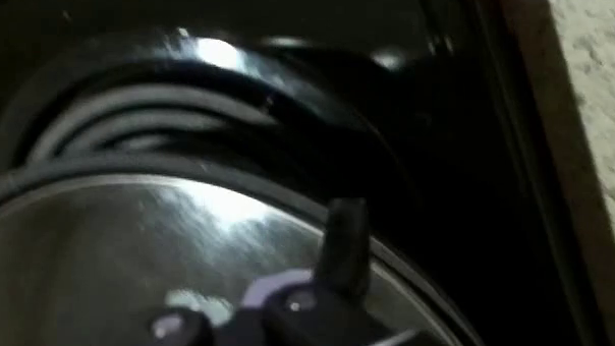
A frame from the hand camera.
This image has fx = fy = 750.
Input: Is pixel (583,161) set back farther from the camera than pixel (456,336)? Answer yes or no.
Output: Yes
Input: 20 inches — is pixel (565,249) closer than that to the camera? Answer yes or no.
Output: Yes
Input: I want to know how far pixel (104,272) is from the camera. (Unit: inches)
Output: 11.8
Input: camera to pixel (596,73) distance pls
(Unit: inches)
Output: 13.3
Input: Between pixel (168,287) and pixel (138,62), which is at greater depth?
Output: pixel (138,62)
